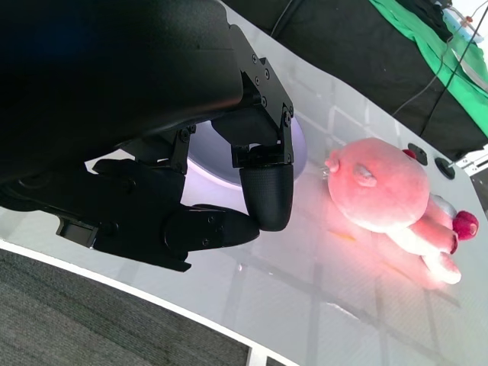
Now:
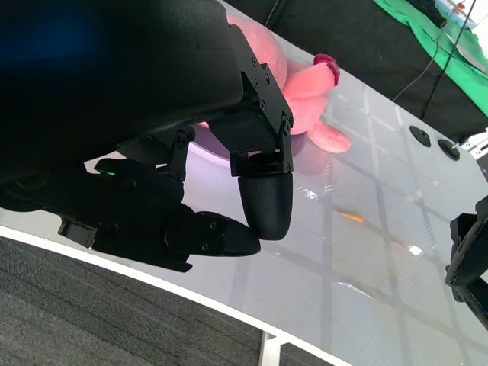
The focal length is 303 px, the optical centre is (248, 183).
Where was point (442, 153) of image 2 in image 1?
[438, 172]
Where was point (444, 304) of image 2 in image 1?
[426, 327]
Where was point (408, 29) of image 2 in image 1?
[414, 44]
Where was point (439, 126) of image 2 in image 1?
[437, 142]
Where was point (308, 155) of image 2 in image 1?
[306, 176]
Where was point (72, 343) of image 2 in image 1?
[65, 334]
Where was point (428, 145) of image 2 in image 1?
[425, 163]
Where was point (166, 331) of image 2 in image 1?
[158, 326]
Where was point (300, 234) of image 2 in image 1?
[293, 254]
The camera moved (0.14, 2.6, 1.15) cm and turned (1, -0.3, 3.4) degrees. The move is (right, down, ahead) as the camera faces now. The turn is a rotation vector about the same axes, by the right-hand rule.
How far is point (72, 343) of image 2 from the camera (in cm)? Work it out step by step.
In image 1: (65, 334)
Lens distortion: small
With the camera's turn undone = (65, 334) rotated by (-1, 0.3, -3.4) degrees = (75, 351)
Parallax in y = 351 − 343 = 8 px, too small to triangulate
Estimated depth ≈ 73.7 cm
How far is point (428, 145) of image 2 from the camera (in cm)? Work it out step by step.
In image 1: (425, 163)
Lens distortion: small
With the camera's turn undone = (425, 163) rotated by (-1, 0.3, -3.4) degrees = (426, 158)
Parallax in y = 158 − 145 = 13 px
Pixels from centre = 158 − 183 = -25 px
Depth = (focal length × move down − pixels from centre × move ahead) / parallax = (303 × 2.6 − (-25) × 1.15) / 13 = (787.8 − (-28.75)) / 13 = 816.55 / 13 = 62.8 cm
